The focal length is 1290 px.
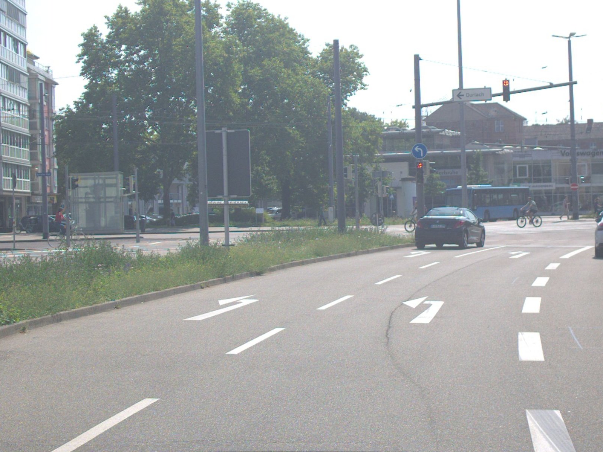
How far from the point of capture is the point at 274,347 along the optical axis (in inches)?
548

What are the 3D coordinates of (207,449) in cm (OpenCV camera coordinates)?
(-60, 141, 823)

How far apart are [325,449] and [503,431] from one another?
1.44 meters

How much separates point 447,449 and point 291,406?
198cm

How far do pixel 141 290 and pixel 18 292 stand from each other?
4.28 m

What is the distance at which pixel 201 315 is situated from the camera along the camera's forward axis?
1823 centimetres

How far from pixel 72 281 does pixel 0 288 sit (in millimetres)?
2140

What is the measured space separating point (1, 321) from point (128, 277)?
7365mm

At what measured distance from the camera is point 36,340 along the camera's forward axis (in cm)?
1463

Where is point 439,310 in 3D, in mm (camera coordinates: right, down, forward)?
(2017, 1230, 18882)

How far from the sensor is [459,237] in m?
42.7

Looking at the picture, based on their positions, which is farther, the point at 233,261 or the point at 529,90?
the point at 529,90

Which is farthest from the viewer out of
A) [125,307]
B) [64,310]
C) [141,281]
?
[141,281]

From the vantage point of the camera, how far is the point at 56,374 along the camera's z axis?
1171 cm

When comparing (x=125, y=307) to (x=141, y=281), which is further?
(x=141, y=281)

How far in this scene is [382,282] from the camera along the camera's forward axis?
25356 millimetres

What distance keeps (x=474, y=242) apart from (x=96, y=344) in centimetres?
2961

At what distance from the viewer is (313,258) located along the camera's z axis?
32176 mm

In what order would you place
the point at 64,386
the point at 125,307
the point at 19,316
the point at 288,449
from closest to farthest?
the point at 288,449, the point at 64,386, the point at 19,316, the point at 125,307

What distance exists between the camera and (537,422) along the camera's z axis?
9.34m

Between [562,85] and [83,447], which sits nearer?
[83,447]

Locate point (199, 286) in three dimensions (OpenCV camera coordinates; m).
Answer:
(-1.81, 1.07, 23.00)

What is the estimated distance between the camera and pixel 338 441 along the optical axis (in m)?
8.36
